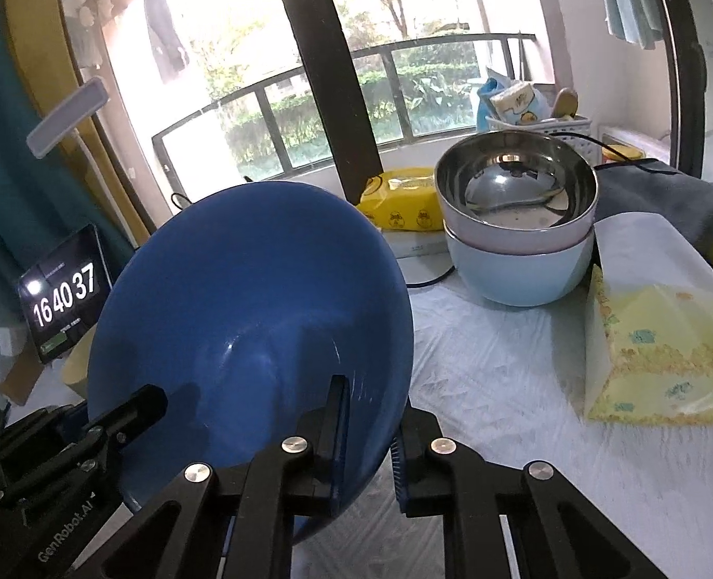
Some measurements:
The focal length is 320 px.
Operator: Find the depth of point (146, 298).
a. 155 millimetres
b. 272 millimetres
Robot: a
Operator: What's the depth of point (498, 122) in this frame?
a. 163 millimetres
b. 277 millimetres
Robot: b
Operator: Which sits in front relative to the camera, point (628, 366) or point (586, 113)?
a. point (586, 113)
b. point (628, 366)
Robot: b
